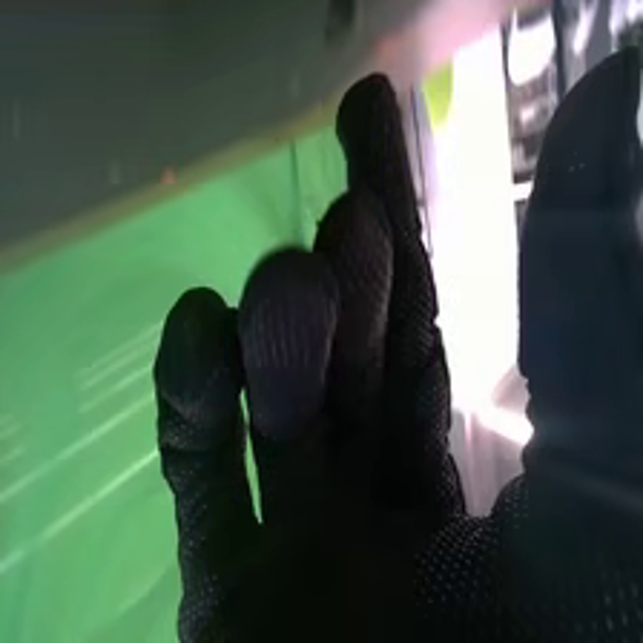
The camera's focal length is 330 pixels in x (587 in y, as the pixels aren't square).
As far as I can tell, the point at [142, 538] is 113 cm from the camera.
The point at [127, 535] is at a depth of 111 cm.
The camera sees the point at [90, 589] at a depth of 106 cm.
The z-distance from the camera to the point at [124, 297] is 103 cm.
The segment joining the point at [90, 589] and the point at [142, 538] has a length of 16 cm.
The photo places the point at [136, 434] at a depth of 109 cm.
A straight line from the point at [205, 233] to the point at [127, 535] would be 64 cm long.
